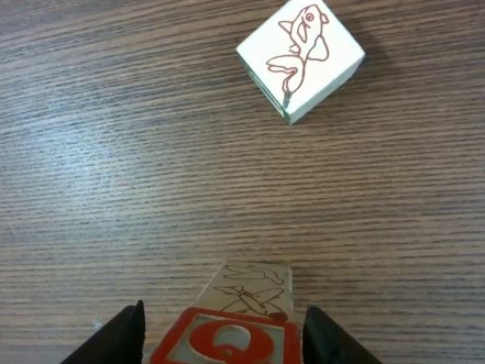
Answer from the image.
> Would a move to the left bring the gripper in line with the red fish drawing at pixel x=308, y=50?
No.
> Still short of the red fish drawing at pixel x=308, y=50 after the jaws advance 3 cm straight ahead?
Yes.
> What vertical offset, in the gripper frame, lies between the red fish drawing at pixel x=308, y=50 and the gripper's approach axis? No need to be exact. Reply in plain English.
According to the wrist camera, the red fish drawing at pixel x=308, y=50 sits relative to the claw's center line at 7 cm up.
